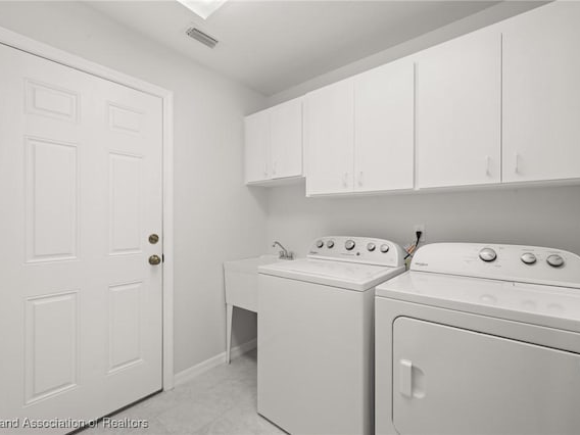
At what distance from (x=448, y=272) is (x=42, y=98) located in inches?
92.3

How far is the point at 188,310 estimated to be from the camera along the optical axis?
2113 mm

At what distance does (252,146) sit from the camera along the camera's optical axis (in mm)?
2469

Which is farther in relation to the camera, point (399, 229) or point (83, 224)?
point (399, 229)

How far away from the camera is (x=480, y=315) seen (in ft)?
3.33

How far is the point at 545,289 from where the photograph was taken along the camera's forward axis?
4.03 feet

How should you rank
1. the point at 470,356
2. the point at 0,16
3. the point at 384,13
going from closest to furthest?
the point at 470,356
the point at 0,16
the point at 384,13

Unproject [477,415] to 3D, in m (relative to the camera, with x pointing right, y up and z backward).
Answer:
(0.69, -0.73, -1.02)

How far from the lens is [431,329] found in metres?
1.10

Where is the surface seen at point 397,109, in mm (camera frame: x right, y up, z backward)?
(627, 627, -1606)

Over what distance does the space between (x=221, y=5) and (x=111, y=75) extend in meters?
0.78

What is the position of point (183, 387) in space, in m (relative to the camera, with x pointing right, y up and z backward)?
(-0.77, -1.23, -1.99)

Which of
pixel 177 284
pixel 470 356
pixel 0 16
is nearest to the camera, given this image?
pixel 470 356

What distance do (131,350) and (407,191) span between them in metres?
2.02

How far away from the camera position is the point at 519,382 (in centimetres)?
95

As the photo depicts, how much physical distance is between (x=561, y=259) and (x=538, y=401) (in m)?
0.70

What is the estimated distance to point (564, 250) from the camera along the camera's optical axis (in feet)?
4.37

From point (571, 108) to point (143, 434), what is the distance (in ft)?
8.64

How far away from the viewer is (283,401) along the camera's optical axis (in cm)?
157

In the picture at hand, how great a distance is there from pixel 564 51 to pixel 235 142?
2.10 m

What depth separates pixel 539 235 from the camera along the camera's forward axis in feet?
4.96

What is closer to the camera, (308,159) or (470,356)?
(470,356)
